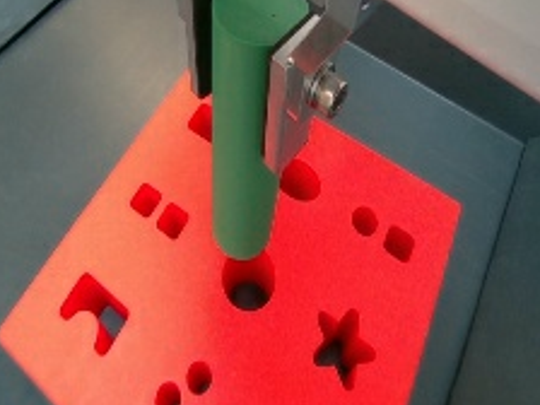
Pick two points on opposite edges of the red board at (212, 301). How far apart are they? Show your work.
Actual size ≈ 24.0 cm
Edges: (56, 253), (418, 365)
Size in pixels = sqrt((418 - 56)^2 + (365 - 253)^2) = 379 px
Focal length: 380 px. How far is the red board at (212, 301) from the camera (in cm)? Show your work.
Distance from the camera = focal length * actual size / size in pixels = 380 * 24.0 / 379 = 24.1 cm
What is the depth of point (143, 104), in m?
0.380
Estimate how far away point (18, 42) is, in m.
0.425
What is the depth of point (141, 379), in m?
0.224
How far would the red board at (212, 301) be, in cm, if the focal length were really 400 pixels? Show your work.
Distance from the camera = focal length * actual size / size in pixels = 400 * 24.0 / 379 = 25.3 cm
